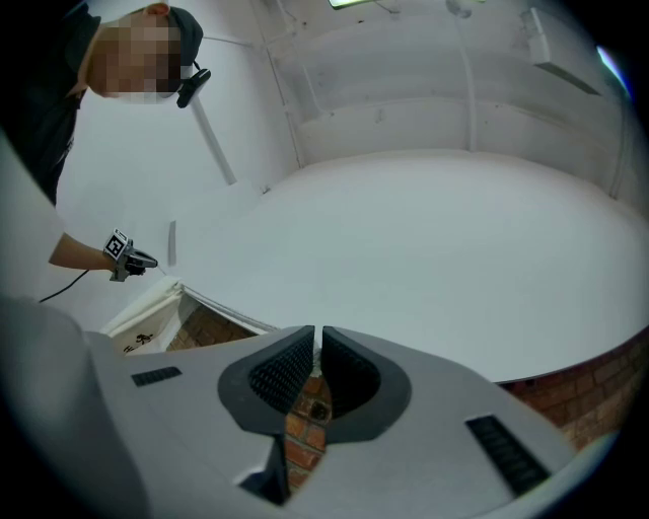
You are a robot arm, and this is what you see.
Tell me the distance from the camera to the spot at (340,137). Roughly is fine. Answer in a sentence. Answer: The distance between the camera and the spot at (340,137) comes out to 1359 mm.
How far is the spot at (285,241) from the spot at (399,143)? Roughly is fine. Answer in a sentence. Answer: The actual distance between the spot at (285,241) and the spot at (399,143) is close to 1507 mm.
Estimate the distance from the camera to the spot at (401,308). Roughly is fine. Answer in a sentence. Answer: The picture puts the spot at (401,308) at a depth of 253 mm.
